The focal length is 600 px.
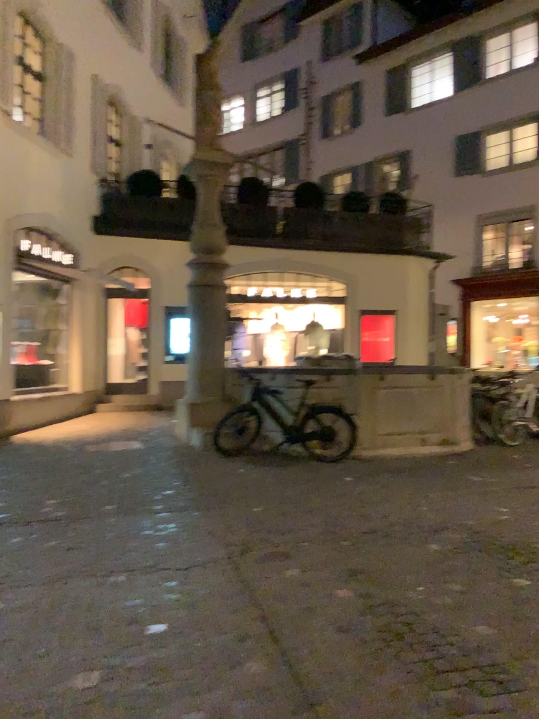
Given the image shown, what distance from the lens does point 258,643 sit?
2662 mm

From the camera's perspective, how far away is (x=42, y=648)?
2.62 m

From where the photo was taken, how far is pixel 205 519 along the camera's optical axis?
15.4 ft

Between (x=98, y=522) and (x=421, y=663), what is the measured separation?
2.85 m

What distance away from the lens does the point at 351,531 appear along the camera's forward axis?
443cm

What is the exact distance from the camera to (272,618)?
115 inches

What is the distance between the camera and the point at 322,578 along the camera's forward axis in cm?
345

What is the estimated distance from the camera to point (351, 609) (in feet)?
9.92

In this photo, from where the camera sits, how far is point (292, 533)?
4.36 meters

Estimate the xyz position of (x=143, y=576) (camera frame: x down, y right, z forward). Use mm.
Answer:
(1306, -730, 3482)

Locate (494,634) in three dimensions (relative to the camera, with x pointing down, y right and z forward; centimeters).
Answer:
(131, 105, 277)

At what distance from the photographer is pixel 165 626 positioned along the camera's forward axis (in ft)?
9.26

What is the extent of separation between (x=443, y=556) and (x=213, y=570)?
4.86ft

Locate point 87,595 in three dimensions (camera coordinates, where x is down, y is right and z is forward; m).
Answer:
(1.31, -0.97, 3.20)
